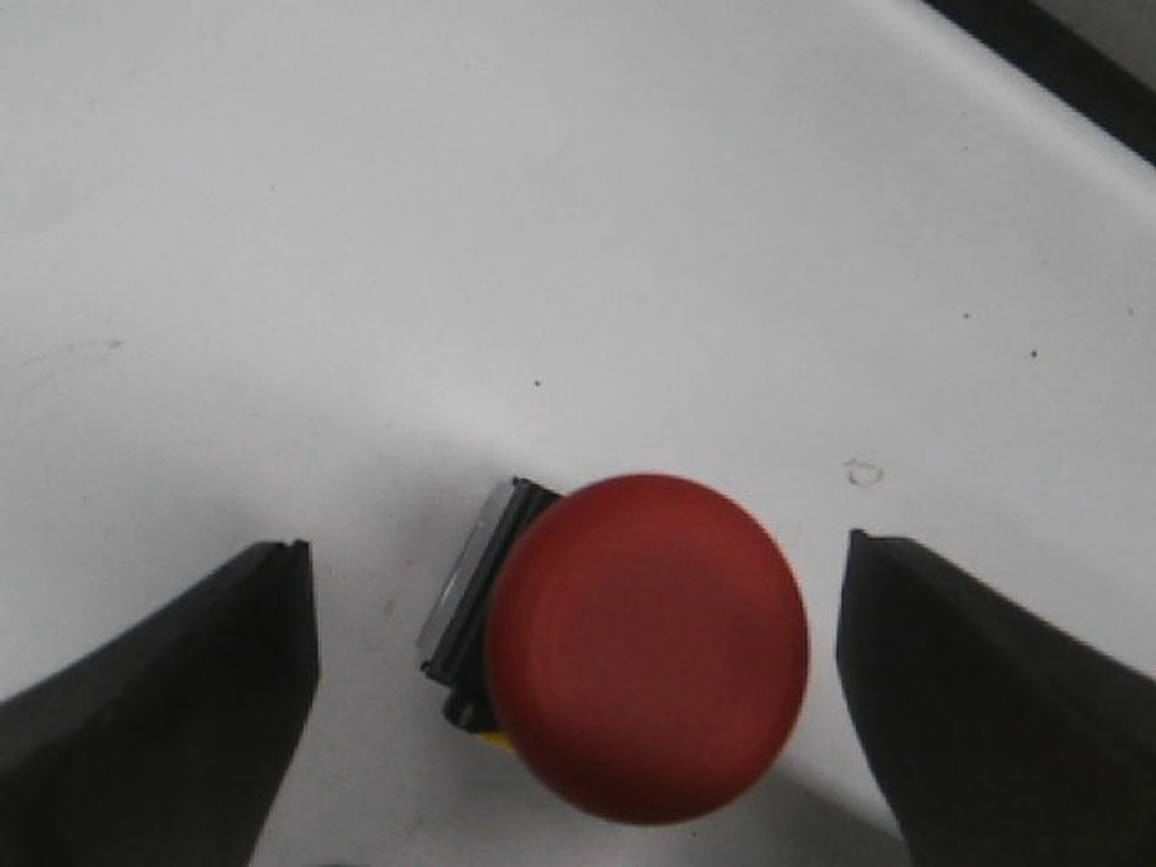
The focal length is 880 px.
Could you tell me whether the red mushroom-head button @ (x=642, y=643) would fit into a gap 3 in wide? yes
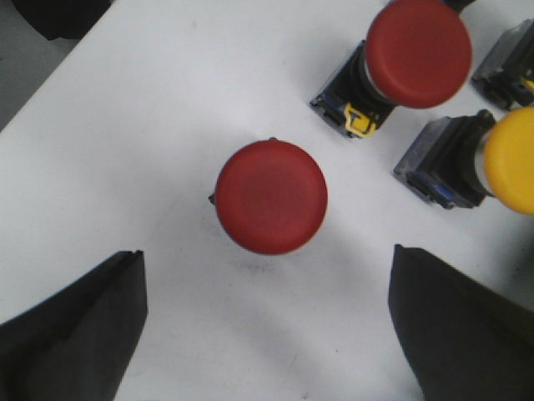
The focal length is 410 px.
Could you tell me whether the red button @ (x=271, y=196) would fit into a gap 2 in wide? yes
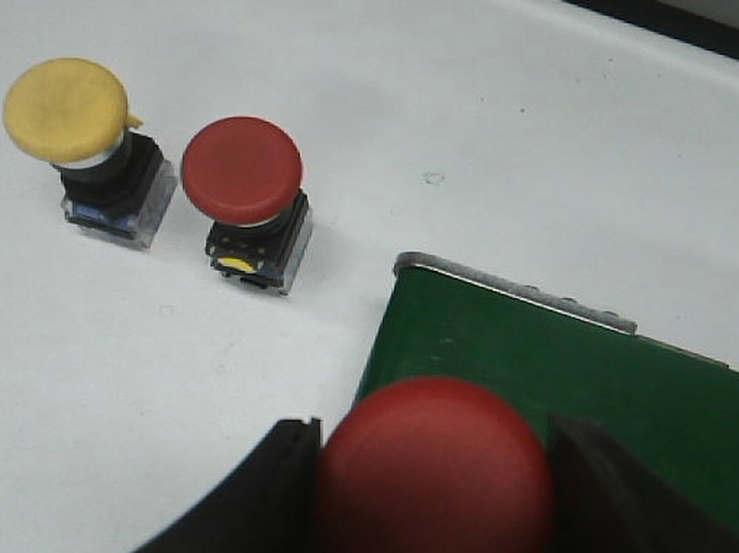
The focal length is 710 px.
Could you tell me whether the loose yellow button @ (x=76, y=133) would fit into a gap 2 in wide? yes
